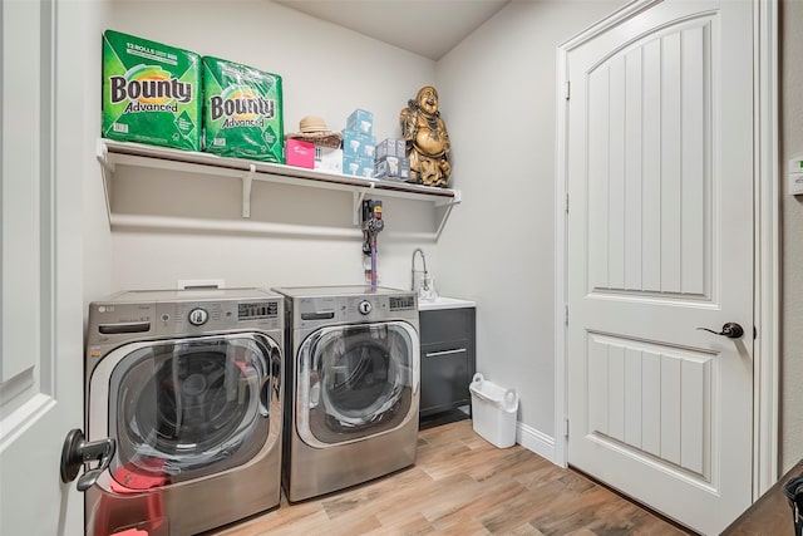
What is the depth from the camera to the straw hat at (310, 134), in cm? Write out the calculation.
Edge pixels: (285, 135), (341, 145)
True size across the view ≈ 36.4 cm
Apparent size = √((341 - 285)² + (145 - 135)²) = 57 px
Focal length ≈ 350 px
Depth = focal length · true size / apparent size = 350 · 36.4 / 57 = 223.5 cm
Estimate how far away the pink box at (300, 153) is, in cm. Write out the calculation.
Edge pixels: (284, 153), (315, 153)
True size across the view ≈ 19.4 cm
Apparent size = 315 - 284 = 31 px
Depth = focal length · true size / apparent size = 350 · 19.4 / 31 = 219.0 cm
